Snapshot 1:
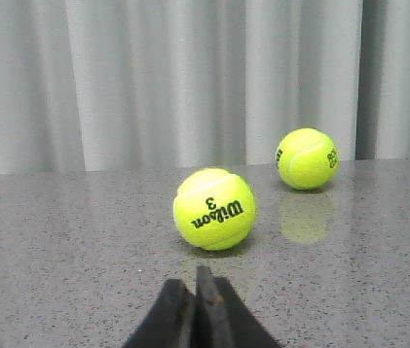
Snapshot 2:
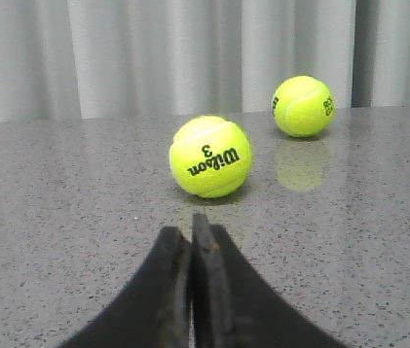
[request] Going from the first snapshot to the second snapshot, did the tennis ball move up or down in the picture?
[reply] up
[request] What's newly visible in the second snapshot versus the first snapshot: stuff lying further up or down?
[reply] down
